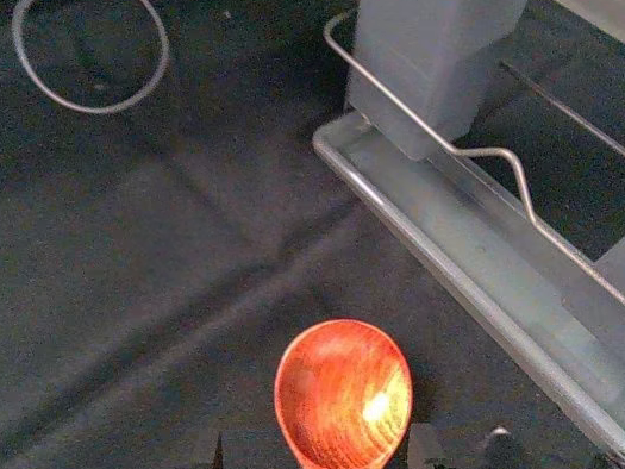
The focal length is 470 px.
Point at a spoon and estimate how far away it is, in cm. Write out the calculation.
Location: (344, 380)
Endpoints: (290, 446), (411, 400)
Size in the image = sqrt((411 - 290)^2 + (446 - 400)^2) = 129 px
Real size ≈ 5.6 cm
Depth = focal length * real size / size in the image = 470 * 5.6 / 129 = 20.4 cm
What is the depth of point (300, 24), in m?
0.36
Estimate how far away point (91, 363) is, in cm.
24.2
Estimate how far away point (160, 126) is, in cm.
31.1
